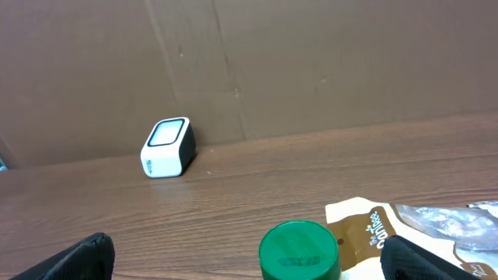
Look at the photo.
Gripper-frame vertical error to the jar? No need to be exact. Tell me briefly.
Answer: 0.09 metres down relative to the gripper axis.
In the left-right direction, how far is the packet from the fingers? No need to be exact. Tell me briefly.
Answer: Close to 0.21 metres to the right.
Report the depth value at the packet. No need to be exact. Tell me briefly.
Answer: Looks like 0.25 metres.
What advance is still needed to bring the fingertips level with the jar? No need to be exact. Tell me briefly.
Answer: The jar: 0.09 metres.
Should the hand be moved left or right to match up with the jar? Answer in a sentence.
Answer: I'd say right.
